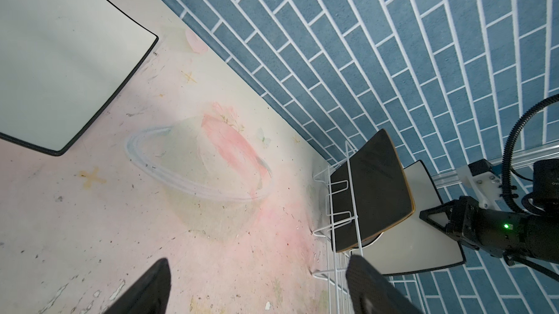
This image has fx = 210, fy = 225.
1. What's the straight-line gap from fingertip to the square black plate near (368, 186) (centimetres)?
around 40.1 centimeters
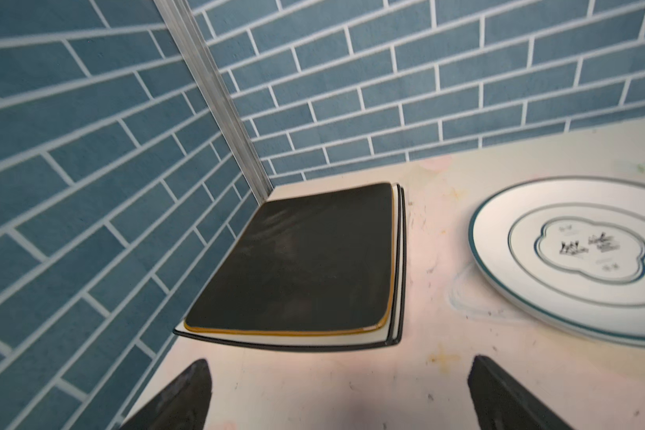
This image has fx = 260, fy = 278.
2. What's the straight-line gap from fingertip to the square plates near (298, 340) (centimetres)?
around 13.3 centimeters
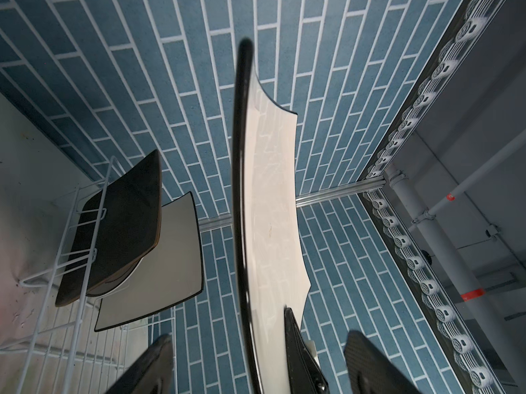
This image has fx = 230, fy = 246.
3. What's the straight-line gap from fingertip to the black plate near (120, 228) (centimetres)?
around 32.1 centimeters
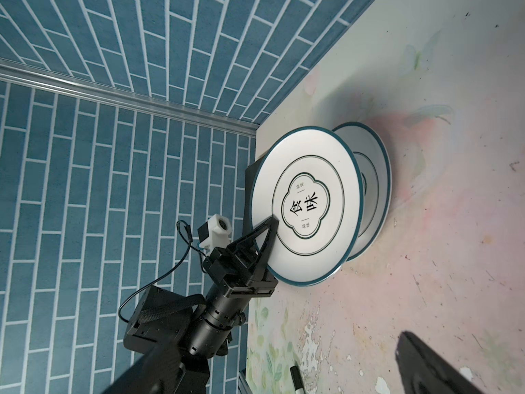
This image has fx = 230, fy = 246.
4. What's the straight-line gap from fingertip to the round white plate near (305, 205) (centimetres)?
around 19.4 centimeters
